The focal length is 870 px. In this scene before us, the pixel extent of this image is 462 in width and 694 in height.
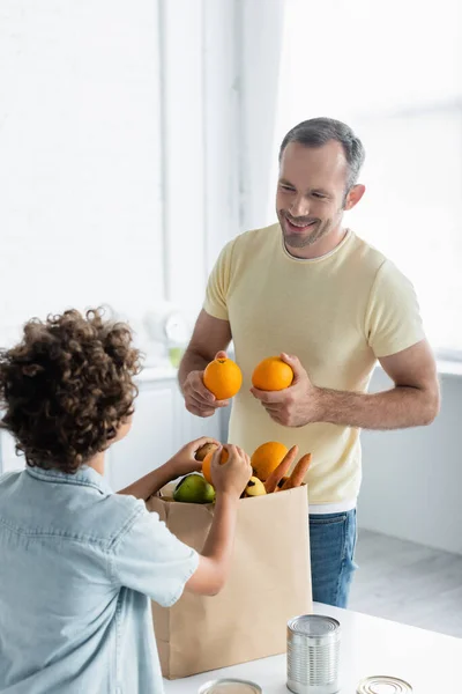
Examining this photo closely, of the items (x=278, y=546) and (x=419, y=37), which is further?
(x=419, y=37)

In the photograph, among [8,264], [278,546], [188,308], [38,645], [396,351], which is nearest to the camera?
[38,645]

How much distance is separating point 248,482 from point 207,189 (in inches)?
132

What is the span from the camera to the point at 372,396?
1.71 m

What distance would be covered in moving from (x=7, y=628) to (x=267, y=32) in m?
3.76

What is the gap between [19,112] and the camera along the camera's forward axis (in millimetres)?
3701

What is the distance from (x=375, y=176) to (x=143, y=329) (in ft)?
4.24

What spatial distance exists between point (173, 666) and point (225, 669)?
78 millimetres

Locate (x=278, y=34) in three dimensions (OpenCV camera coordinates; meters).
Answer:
(0.23, -1.50, 4.20)

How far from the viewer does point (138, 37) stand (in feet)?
13.6

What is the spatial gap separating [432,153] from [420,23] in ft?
1.80

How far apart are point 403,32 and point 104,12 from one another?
4.45 feet

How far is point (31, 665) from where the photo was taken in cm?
100

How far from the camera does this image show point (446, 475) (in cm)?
377

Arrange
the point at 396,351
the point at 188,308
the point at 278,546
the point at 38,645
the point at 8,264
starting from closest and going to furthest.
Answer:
the point at 38,645 → the point at 278,546 → the point at 396,351 → the point at 8,264 → the point at 188,308

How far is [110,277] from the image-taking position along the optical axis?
13.4 feet

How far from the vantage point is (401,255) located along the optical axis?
3.93m

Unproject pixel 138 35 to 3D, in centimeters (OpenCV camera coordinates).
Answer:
(-44, -148, 414)

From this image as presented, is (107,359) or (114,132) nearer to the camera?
(107,359)

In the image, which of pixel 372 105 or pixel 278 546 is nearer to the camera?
pixel 278 546

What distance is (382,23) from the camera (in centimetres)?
386

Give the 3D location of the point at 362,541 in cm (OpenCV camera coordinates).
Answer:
(60, 88, 396)

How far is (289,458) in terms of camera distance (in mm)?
1301
